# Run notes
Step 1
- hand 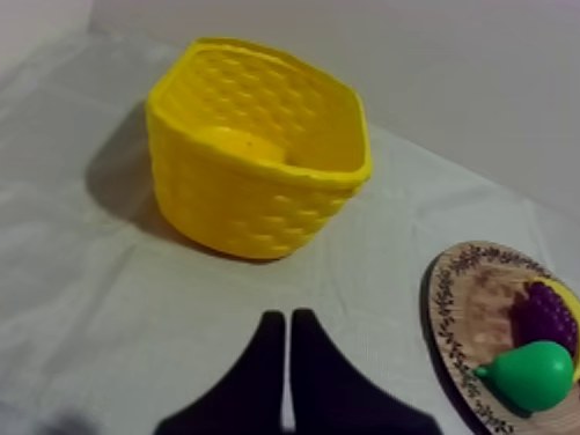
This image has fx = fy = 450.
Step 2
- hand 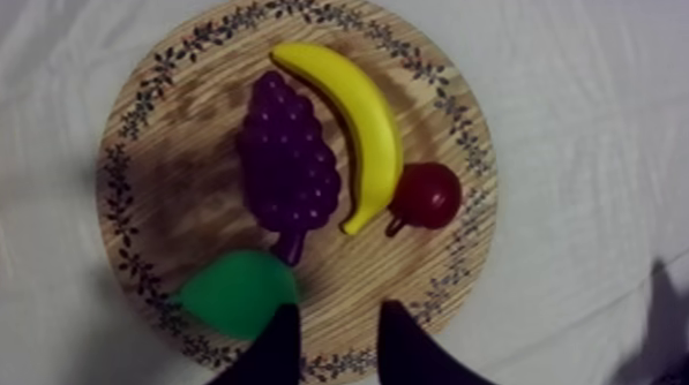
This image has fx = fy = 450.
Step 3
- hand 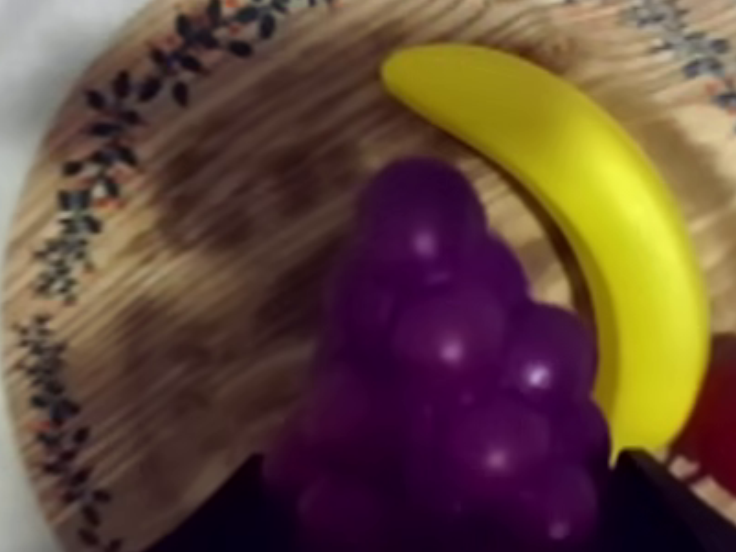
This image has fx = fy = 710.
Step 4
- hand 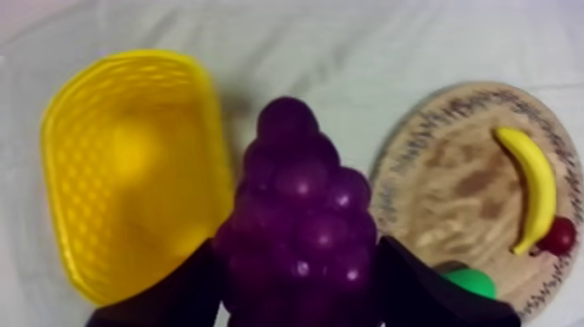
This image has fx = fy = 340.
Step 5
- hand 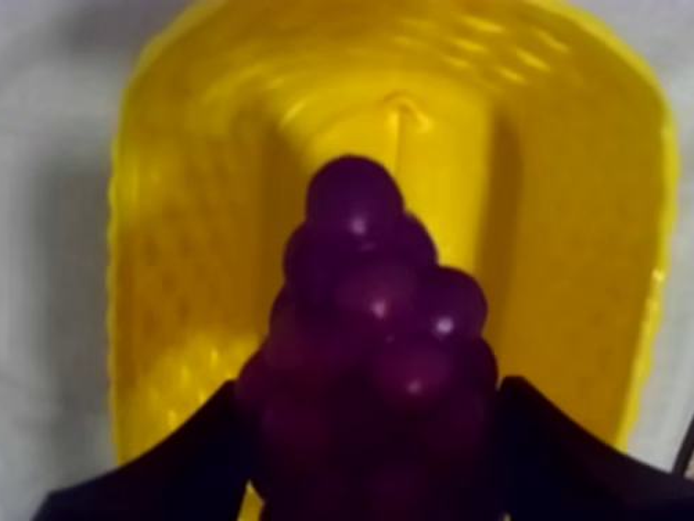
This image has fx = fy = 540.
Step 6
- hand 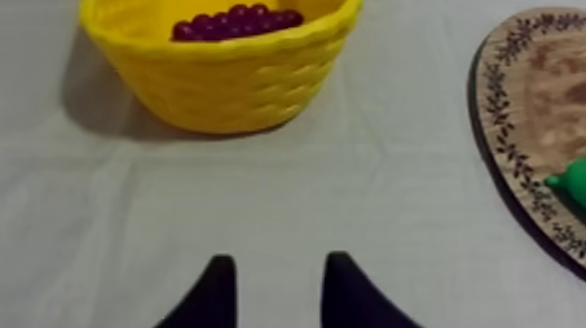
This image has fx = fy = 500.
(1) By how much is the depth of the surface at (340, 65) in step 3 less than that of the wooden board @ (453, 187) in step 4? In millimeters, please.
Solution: 141 millimeters
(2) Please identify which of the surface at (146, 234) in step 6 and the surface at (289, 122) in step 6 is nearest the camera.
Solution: the surface at (146, 234) in step 6
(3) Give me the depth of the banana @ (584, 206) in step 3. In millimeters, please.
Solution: approximately 190 millimeters
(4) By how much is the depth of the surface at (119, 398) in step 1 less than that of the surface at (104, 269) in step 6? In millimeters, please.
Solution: 66 millimeters
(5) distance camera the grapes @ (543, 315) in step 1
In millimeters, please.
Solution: approximately 419 millimeters
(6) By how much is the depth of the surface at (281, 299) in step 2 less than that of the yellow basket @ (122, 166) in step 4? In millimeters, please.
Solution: 63 millimeters
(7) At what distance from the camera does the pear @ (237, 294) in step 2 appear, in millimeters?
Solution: approximately 300 millimeters
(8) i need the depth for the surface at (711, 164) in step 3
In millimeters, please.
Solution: approximately 213 millimeters
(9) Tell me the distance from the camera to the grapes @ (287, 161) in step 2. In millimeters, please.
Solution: approximately 305 millimeters
